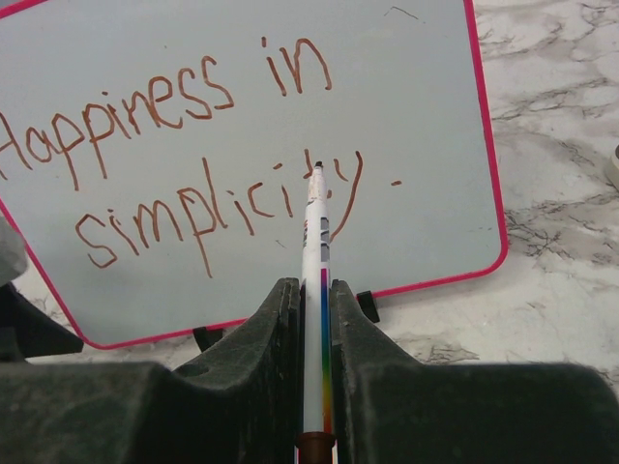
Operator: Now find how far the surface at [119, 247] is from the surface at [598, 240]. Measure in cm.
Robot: 42.3 cm
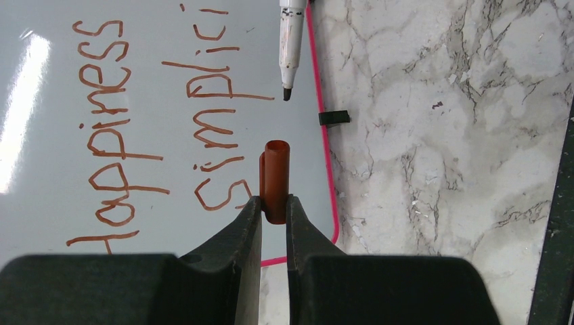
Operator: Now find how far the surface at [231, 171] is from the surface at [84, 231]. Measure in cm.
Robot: 12.8 cm
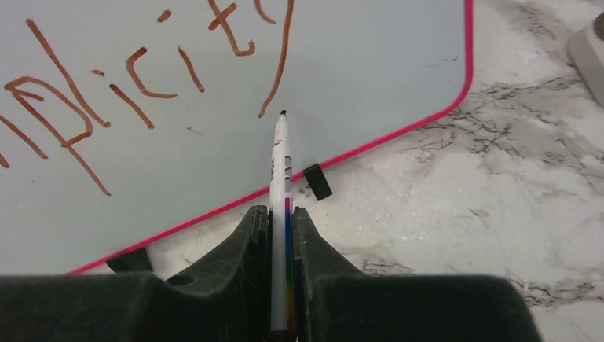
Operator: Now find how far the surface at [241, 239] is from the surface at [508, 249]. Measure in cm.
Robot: 22.9 cm
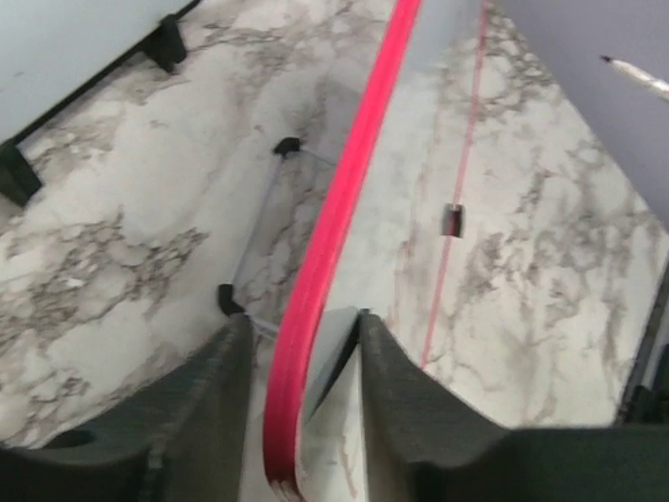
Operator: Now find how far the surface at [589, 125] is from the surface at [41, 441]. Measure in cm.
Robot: 75.7 cm
